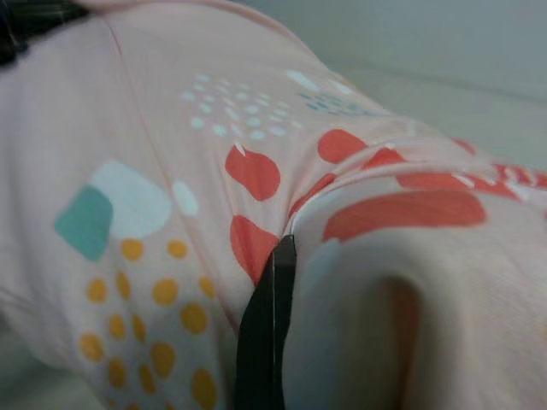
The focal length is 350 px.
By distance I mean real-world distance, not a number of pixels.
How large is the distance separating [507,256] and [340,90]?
0.15m

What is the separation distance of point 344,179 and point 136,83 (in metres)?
0.09

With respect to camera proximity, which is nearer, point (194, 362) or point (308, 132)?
point (194, 362)

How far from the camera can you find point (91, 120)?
0.380ft

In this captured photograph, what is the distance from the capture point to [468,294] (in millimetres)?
50

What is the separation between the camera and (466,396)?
44 mm

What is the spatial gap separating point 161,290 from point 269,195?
0.04m

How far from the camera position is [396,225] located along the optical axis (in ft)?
0.21

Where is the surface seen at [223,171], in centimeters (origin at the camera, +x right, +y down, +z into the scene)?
(-1.6, -0.9, 11.1)

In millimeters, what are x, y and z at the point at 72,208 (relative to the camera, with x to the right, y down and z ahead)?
(-56, 2, 95)

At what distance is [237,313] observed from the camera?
82 millimetres

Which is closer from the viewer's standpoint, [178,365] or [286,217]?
[178,365]

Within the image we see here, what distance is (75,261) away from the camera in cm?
8.9

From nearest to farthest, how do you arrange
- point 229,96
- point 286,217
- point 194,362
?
point 194,362 → point 286,217 → point 229,96

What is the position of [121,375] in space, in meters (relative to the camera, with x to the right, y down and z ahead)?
(-0.034, 0.039, 0.078)

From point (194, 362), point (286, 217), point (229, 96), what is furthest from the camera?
point (229, 96)

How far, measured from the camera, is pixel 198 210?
0.10 meters

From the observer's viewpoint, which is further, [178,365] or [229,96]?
[229,96]

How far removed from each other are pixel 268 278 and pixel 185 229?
0.03 m

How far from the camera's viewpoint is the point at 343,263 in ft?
0.20

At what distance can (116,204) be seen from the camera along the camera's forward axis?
0.10 m

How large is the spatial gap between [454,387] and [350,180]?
71 mm

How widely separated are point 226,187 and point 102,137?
0.04 m
